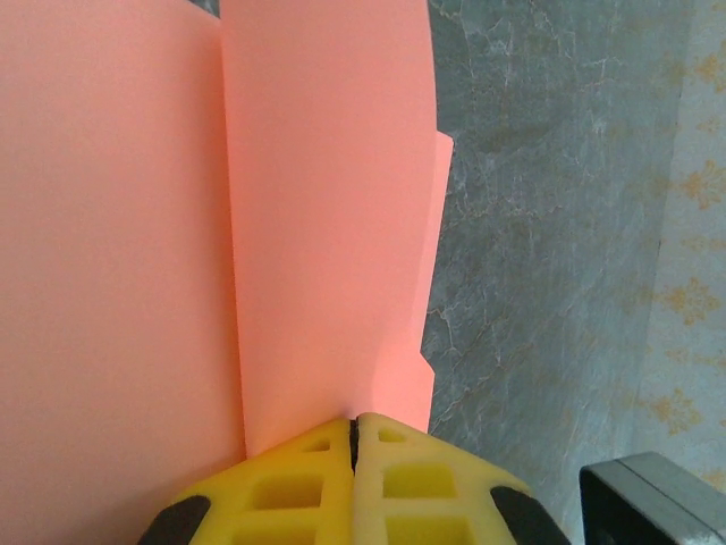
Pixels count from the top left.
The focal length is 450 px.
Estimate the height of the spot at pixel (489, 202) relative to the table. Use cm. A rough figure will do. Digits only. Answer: 0
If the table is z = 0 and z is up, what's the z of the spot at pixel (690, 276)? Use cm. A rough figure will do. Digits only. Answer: 3
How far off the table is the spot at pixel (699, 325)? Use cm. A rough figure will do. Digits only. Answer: 4
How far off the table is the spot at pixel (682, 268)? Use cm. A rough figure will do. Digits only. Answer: 2
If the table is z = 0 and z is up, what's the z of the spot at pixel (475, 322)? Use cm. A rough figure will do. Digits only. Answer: 0
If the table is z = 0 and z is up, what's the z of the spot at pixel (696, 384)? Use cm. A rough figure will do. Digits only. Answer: 5
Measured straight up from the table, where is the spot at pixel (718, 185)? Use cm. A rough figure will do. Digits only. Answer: 4
